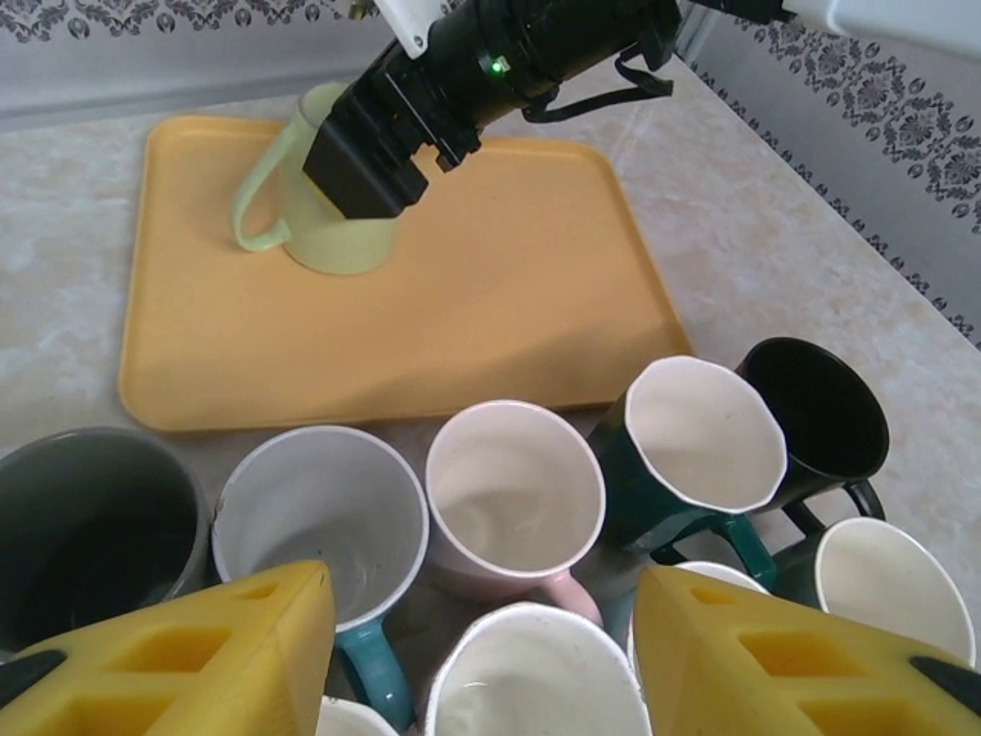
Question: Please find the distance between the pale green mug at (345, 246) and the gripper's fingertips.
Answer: Close to 338 millimetres.

